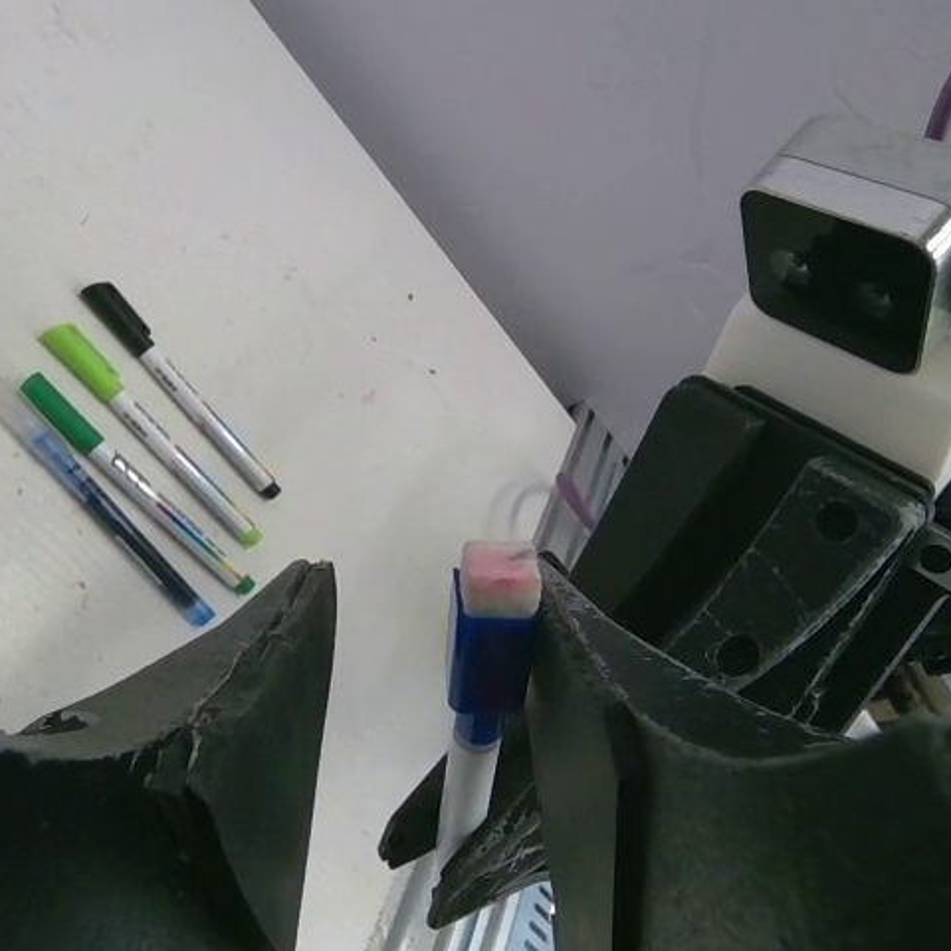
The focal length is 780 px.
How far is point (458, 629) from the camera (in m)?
0.118
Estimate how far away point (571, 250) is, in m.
0.656
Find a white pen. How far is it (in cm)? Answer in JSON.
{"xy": [70, 345], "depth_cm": 36.0}
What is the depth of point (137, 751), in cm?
5.9
